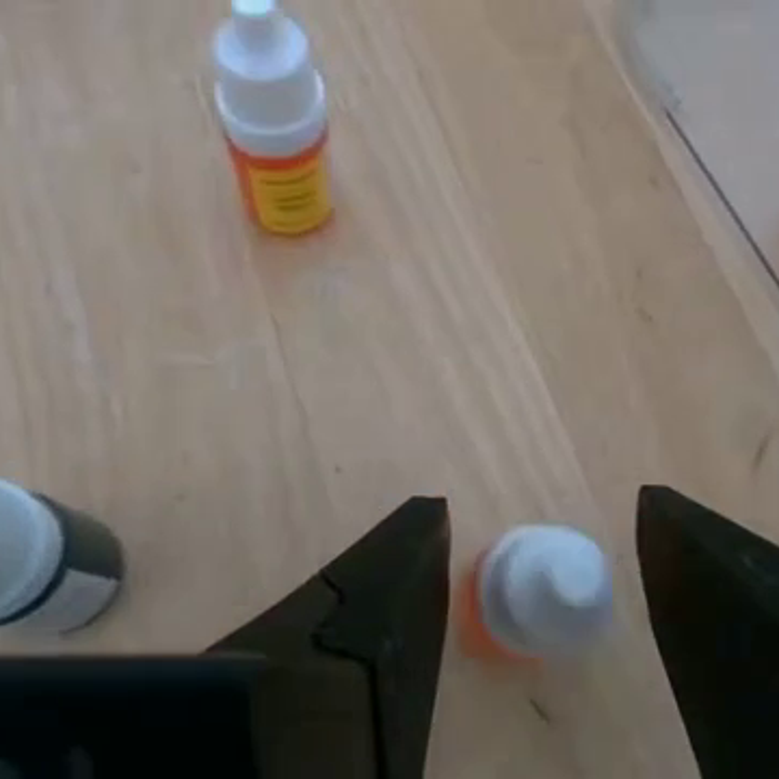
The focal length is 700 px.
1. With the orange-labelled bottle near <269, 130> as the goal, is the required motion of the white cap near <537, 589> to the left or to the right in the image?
Left
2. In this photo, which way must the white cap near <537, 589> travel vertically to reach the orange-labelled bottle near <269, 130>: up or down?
Up
